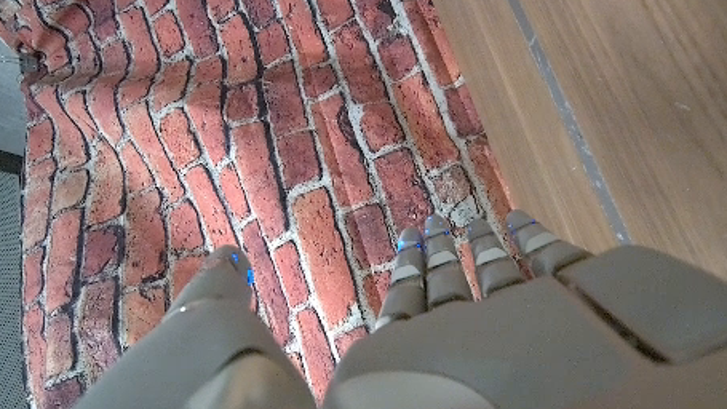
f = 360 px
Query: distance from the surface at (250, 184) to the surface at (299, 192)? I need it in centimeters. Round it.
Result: roughly 9 cm
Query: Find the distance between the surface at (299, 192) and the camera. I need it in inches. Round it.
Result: It's roughly 21 in from the lens.
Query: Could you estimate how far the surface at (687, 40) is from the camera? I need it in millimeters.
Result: Around 138 mm.
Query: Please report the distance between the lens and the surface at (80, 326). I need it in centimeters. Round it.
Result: Roughly 58 cm from the viewpoint.
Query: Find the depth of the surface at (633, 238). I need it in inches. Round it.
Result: About 9 in.
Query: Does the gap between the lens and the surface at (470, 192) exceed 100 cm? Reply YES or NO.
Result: NO
